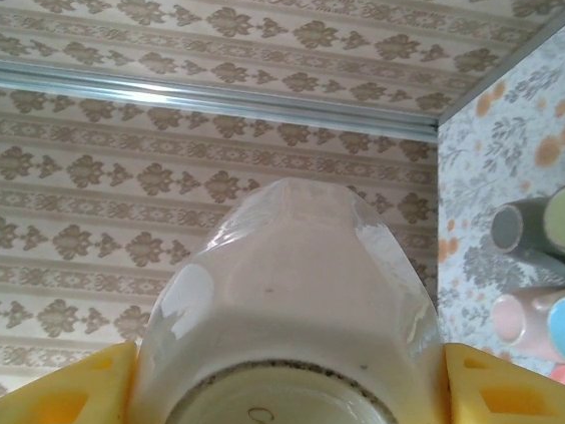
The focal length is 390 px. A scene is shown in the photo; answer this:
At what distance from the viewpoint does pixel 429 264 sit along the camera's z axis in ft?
2.685

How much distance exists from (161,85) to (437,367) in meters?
0.819

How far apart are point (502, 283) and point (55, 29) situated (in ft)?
2.671

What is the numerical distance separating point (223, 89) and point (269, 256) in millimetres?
772

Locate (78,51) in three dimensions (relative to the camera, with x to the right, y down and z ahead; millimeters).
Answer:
(-374, -294, 714)

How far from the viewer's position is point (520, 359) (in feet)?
1.653

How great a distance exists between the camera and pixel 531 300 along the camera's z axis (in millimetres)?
375

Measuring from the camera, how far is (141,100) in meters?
0.807

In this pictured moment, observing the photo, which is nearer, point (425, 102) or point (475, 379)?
point (475, 379)

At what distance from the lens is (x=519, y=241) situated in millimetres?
389

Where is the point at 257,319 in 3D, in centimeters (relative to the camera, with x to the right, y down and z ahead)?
(-0.4, 1.9, 7.0)

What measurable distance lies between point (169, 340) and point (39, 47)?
82.6 cm

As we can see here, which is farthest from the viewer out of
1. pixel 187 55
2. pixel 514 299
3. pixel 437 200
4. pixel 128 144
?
pixel 437 200

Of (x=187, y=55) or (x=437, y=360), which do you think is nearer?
(x=437, y=360)

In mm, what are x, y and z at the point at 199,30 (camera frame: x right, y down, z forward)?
(-134, -294, 637)

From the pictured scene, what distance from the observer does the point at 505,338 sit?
392mm

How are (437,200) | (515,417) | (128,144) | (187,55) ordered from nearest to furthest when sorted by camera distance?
(515,417) < (187,55) < (128,144) < (437,200)

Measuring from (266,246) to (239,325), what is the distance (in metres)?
0.023

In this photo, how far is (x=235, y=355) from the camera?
69 millimetres

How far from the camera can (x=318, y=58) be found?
68.7 centimetres

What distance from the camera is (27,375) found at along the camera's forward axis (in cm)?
68.2

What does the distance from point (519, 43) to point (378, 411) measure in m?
0.698

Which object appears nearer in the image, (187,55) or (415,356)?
(415,356)
